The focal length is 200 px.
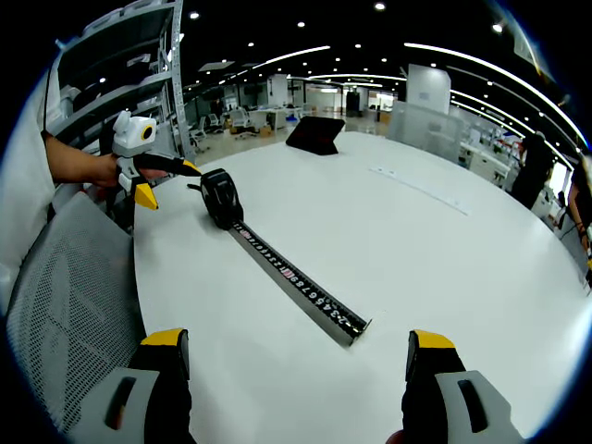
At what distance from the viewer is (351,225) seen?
29.1cm

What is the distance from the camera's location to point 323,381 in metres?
0.130

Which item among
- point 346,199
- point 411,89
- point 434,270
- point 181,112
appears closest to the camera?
point 434,270

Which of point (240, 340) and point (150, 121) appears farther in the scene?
point (150, 121)

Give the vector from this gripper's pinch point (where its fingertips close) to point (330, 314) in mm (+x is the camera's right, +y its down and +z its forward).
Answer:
(25, 11, 44)

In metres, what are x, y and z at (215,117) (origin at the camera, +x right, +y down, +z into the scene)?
(-2.389, -3.358, 4.530)

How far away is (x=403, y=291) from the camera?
0.196m

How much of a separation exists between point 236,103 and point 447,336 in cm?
652.5

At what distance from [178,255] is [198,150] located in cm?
428.4

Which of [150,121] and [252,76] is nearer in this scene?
[150,121]

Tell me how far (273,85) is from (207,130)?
2.376 m

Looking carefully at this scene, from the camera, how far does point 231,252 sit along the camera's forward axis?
0.832ft

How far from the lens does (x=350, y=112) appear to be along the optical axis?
16.001ft

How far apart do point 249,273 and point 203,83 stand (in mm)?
6454

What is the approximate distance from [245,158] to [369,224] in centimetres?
46.2

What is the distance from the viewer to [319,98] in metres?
4.894

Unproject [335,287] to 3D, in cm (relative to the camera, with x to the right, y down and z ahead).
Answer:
(3.9, 5.7, 20.7)

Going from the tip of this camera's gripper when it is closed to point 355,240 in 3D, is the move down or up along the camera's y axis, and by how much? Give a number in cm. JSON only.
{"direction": "up", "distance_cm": 5.3}

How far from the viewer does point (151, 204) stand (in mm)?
196

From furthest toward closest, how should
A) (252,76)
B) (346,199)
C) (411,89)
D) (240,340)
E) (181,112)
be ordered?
1. (252,76)
2. (411,89)
3. (181,112)
4. (346,199)
5. (240,340)

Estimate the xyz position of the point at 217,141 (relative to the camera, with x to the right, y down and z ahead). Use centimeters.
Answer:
(-189.8, -216.8, 392.3)

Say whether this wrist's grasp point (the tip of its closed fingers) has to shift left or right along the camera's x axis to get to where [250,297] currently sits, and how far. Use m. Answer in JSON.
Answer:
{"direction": "left", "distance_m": 0.057}

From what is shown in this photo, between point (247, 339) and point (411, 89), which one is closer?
point (247, 339)

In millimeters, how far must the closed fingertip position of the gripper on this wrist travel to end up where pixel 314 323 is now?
56

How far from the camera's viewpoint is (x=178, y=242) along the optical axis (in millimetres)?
272

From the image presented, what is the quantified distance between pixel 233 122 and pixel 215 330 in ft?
17.877

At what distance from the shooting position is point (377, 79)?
4125 mm
